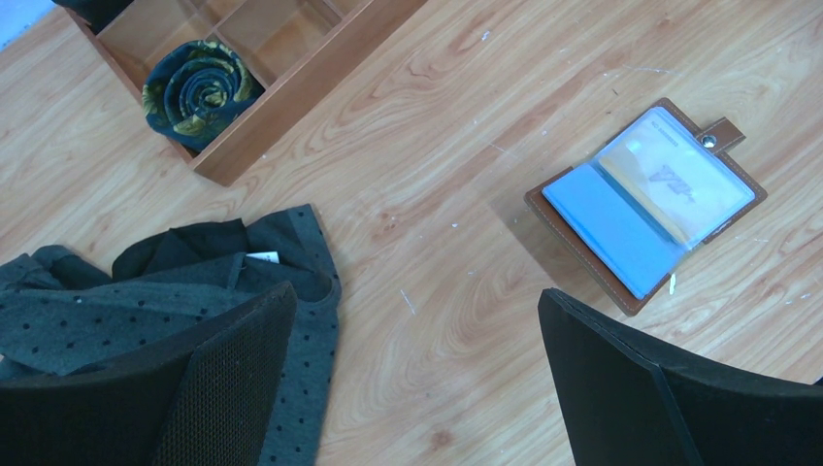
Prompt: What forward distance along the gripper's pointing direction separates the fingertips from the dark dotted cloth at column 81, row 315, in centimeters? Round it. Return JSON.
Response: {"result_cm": 6}

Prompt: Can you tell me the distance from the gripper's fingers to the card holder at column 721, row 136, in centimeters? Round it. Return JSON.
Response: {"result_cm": 28}

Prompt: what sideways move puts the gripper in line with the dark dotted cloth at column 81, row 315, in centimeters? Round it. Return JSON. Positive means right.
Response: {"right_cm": -24}

